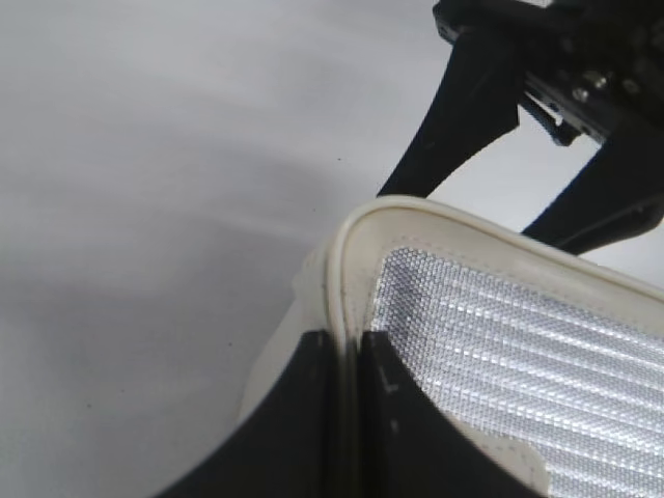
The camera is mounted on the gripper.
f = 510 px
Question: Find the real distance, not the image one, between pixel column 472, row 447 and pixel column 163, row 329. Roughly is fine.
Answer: 186 mm.

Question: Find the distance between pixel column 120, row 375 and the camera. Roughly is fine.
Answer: 221 mm.

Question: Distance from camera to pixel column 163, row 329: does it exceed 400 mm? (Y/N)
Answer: N.

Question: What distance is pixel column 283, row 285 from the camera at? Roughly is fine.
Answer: 256 mm.

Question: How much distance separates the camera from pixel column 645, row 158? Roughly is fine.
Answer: 149 mm.

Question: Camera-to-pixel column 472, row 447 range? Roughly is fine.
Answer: 75 mm.

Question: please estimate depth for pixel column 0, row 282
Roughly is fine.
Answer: 224 mm.

